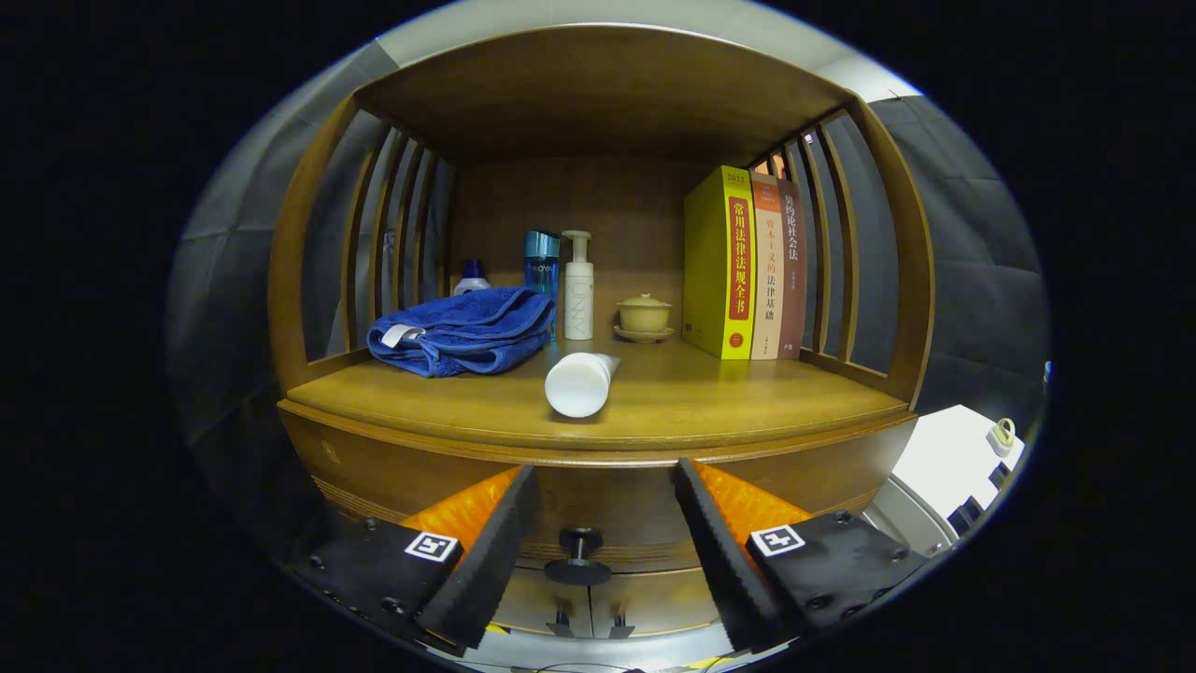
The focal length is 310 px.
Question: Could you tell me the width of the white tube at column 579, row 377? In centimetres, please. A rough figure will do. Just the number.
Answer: 4

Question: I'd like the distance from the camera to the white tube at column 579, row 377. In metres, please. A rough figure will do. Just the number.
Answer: 0.19

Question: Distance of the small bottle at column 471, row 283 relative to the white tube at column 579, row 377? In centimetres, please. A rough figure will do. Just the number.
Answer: 41

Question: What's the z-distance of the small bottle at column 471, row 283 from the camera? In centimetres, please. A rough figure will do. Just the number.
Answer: 49

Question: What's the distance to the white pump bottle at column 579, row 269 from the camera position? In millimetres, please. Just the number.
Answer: 495

